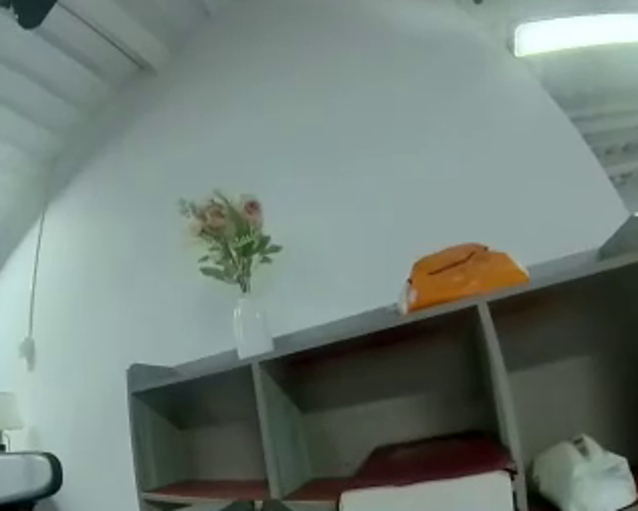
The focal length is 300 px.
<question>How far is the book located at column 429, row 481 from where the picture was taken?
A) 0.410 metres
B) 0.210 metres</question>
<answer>B) 0.210 metres</answer>
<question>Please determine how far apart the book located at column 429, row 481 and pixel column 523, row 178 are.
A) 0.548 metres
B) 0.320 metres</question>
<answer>A) 0.548 metres</answer>
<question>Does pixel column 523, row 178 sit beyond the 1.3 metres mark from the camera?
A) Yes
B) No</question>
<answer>B) No</answer>
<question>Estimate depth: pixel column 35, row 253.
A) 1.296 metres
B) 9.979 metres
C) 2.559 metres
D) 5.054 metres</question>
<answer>A) 1.296 metres</answer>
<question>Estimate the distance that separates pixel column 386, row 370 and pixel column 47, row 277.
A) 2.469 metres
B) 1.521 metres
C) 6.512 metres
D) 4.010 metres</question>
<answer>B) 1.521 metres</answer>
